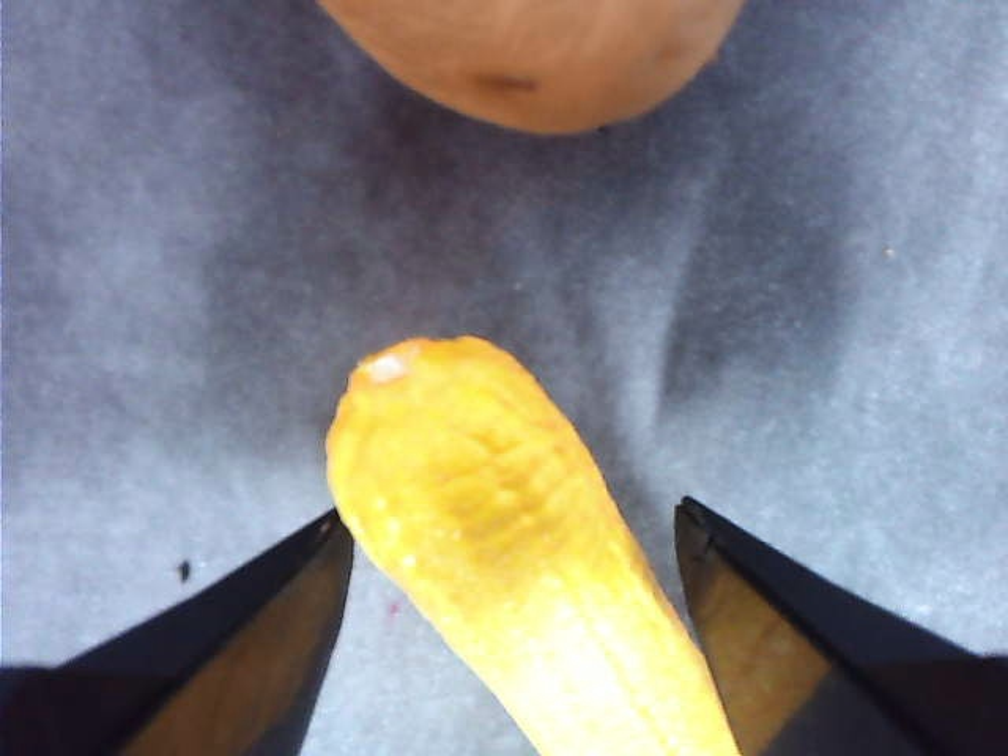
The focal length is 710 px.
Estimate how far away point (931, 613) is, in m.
0.190
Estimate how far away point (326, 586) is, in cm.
11.4
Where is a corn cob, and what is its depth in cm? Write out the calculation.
Position in the image: (504, 536)
Opposite edges: (438, 633), (617, 513)
Size in the image = √((617 - 438)² + (633 - 513)²) = 216 px
Physical size ≈ 3.8 cm
Depth = focal length × physical size / size in the image = 710 × 3.8 / 216 = 12.5 cm
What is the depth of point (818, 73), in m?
0.150
